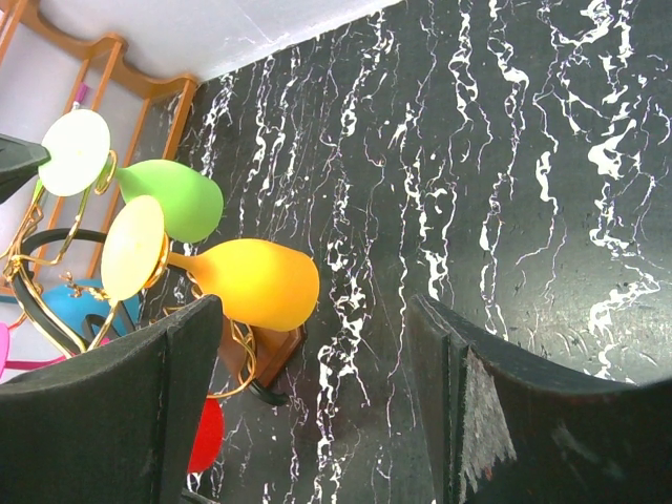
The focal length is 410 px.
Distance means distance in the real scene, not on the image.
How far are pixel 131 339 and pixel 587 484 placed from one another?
9.4 centimetres

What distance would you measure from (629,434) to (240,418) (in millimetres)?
554

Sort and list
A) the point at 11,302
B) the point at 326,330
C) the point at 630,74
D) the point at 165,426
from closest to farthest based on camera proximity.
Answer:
the point at 165,426
the point at 630,74
the point at 326,330
the point at 11,302

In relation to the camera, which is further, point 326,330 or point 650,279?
point 326,330

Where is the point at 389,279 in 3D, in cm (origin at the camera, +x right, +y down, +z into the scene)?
(6.0, 2.7, 47.4)

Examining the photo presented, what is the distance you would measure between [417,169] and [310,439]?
1.113ft

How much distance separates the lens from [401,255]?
1.549 feet

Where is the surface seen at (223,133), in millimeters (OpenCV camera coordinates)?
(-203, -218, 735)

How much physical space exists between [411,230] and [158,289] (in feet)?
1.572

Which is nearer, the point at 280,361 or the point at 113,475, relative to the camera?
the point at 113,475

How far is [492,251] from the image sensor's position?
41.6cm

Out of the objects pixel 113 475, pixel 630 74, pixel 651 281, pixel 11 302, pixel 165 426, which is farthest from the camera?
pixel 11 302

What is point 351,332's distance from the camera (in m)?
0.484

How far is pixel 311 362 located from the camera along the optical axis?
19.80 inches

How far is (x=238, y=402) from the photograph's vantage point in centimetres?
55.1

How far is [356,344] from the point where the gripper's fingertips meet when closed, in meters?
0.338

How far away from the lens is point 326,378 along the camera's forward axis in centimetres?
48.6

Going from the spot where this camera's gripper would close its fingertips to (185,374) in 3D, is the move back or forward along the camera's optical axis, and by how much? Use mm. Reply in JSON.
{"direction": "back", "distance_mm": 37}

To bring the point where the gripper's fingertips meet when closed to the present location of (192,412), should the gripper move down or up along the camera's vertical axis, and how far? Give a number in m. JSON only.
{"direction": "down", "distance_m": 0.028}

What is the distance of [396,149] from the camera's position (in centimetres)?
51.5

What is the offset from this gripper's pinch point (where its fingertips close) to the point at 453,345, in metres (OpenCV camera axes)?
(0.037, 0.005, -0.048)

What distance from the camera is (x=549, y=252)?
0.385 meters

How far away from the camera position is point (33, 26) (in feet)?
2.400

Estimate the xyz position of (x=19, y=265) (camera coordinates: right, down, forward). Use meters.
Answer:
(-0.266, 0.008, 0.342)

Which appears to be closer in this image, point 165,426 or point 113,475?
point 113,475

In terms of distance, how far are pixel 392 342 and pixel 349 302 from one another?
0.243 ft

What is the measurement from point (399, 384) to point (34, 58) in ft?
2.855
